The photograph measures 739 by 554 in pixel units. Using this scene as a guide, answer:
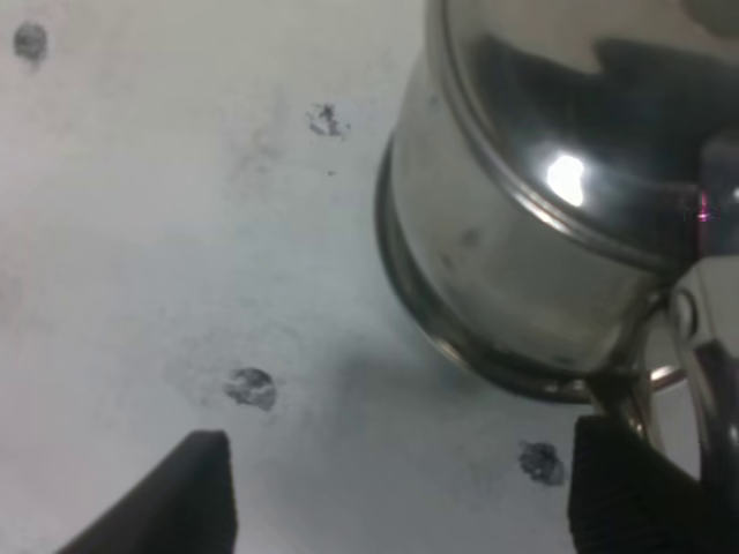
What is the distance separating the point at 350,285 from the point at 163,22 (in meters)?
0.093

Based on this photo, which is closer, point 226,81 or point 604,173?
point 604,173

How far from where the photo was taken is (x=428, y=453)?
6.40 inches

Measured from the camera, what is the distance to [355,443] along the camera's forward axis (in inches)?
6.46

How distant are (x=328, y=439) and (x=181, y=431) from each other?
3.5cm

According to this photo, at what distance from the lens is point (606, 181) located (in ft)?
0.269

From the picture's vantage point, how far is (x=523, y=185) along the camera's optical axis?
8.5 centimetres

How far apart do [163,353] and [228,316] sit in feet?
0.059

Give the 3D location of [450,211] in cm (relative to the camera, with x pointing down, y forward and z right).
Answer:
(-1.1, 10.7, 1.3)

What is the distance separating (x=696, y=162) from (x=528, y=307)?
39 mm

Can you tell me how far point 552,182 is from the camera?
84 millimetres

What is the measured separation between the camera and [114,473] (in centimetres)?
16.5

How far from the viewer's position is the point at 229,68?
7.52 inches

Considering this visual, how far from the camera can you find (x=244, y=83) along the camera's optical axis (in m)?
0.190

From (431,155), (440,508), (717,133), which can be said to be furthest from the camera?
(440,508)

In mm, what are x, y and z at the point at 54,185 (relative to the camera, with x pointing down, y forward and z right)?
(-25, 185, -82)

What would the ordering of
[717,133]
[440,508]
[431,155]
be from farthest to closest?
[440,508] > [431,155] > [717,133]

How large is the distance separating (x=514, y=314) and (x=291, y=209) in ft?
0.260

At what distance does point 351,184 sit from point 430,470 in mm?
74

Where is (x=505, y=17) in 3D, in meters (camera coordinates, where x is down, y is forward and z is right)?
(-0.033, 0.087, 0.017)

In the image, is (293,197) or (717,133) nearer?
(717,133)

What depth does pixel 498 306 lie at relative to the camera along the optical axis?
0.120 meters

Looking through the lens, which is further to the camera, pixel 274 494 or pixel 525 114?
pixel 274 494
